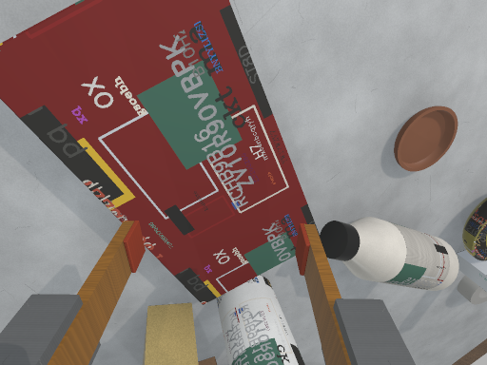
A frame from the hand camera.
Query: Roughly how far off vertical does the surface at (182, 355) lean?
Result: 0 degrees.
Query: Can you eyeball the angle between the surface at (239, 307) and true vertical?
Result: 0 degrees.
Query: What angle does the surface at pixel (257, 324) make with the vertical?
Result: 0 degrees.
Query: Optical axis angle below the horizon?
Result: 57 degrees.
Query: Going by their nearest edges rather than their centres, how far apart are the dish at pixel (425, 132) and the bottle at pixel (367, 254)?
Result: 4.5 cm.
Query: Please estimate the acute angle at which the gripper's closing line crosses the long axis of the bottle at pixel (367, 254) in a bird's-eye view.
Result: 24 degrees.
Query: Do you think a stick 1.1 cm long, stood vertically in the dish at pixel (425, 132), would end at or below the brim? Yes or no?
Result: No.
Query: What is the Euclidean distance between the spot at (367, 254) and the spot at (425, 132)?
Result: 10.9 cm.
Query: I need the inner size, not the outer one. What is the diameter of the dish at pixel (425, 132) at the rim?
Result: 4.9 cm.
